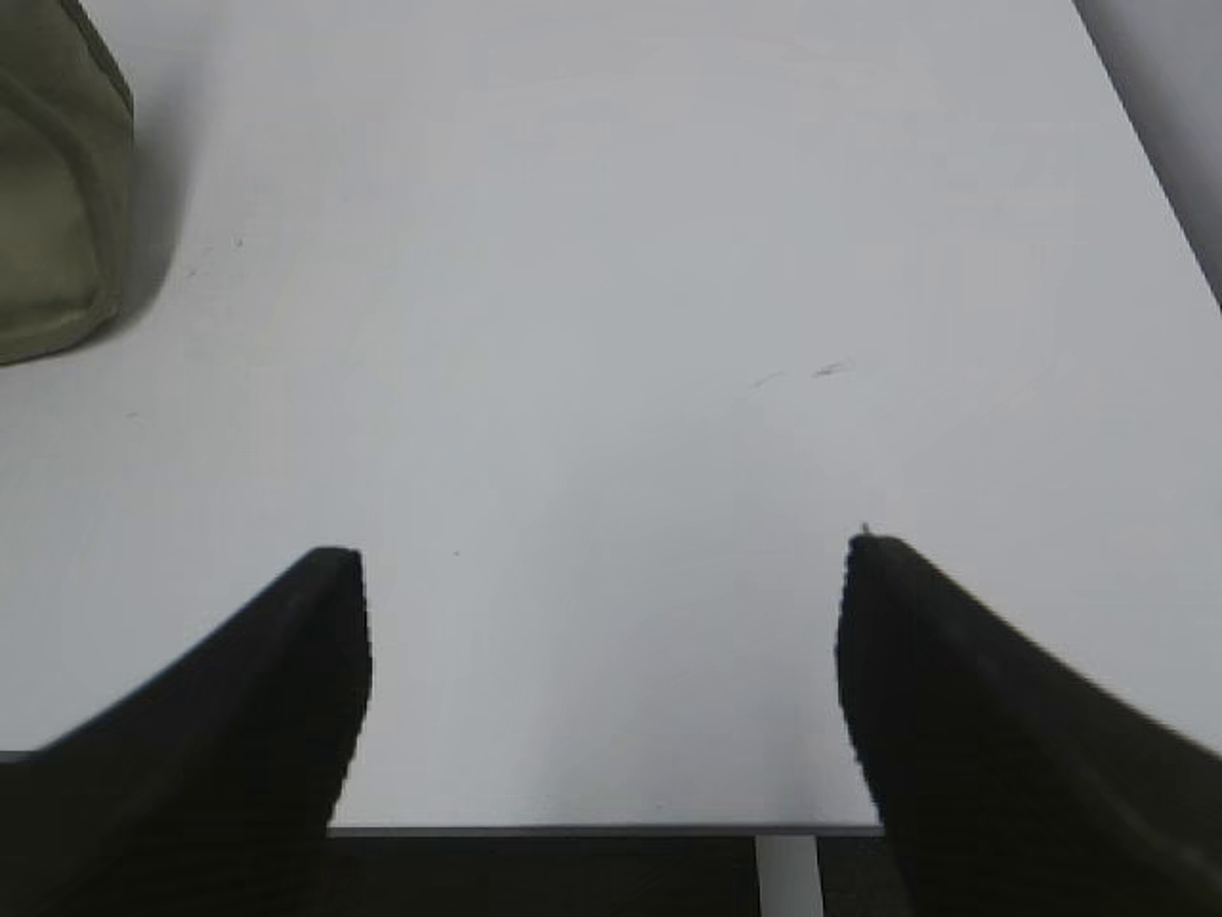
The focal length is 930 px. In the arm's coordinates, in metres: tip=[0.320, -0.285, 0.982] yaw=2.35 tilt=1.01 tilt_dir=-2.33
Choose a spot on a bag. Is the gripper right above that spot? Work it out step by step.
Bag: pixel (65, 96)
Where the gripper would land: (623, 872)
Error right in the image: about -0.198 m
Error up in the image: about 0.248 m
Image right, in the arm's axes = (cos(yaw), sin(yaw)) = (cos(2.35), sin(2.35)) = (-0.703, 0.711)
Image up, in the arm's axes = (-sin(yaw), cos(yaw)) = (-0.711, -0.703)
Move = error right * image right + error up * image up = -0.198 * (-0.703, 0.711) + 0.248 * (-0.711, -0.703) = (-0.037, -0.315) m
Goal = tip + move = (0.320, -0.285) + (-0.037, -0.315) = (0.283, -0.600) m
Distance to move = sqrt((-0.037)^2 + (-0.315)^2) = 0.317 m
Lined up (within 0.02 m)? 0.317 >= 0.02, so no
